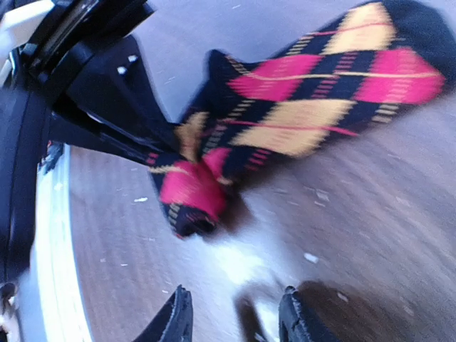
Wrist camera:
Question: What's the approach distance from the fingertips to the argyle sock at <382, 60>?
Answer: Still 0.053 m.

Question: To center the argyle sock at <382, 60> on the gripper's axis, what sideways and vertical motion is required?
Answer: 0.077 m right and 0.099 m up to line up with the argyle sock at <382, 60>.

